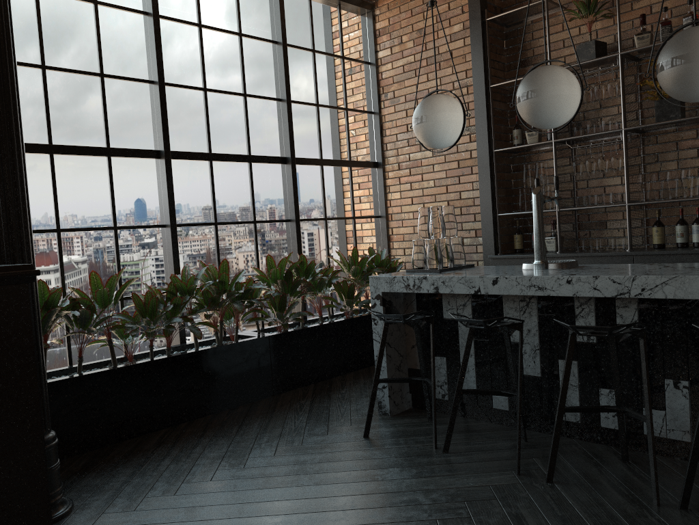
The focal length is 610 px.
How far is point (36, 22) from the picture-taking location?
3961mm

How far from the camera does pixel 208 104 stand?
4.88 meters

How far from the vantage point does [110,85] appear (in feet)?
14.1

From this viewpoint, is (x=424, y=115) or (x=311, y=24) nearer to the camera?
(x=424, y=115)

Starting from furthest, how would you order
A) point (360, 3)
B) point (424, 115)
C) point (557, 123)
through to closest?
point (360, 3)
point (424, 115)
point (557, 123)

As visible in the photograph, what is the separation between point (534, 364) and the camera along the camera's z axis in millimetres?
3345

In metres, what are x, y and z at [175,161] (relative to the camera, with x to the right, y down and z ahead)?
(-1.34, -0.77, 4.66)

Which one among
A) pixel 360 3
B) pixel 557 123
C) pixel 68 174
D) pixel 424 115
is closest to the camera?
pixel 557 123

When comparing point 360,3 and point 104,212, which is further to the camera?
point 360,3

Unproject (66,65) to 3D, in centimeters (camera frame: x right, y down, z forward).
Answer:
(-191, -133, 409)

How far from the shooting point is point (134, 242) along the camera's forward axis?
4.41m

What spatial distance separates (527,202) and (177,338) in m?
3.18

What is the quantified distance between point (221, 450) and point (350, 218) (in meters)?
3.06

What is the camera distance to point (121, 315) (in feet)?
12.8

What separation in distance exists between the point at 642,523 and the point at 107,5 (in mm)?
4452

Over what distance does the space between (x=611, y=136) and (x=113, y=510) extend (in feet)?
14.8

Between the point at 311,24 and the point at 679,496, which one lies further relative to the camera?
the point at 311,24

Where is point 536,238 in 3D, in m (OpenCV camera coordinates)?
(1.06, -0.14, 3.43)

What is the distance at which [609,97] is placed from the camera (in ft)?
15.6

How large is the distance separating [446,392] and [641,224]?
2383 millimetres

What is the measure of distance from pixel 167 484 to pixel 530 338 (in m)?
2.06

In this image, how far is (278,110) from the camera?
5383 mm

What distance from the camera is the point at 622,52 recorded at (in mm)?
4566
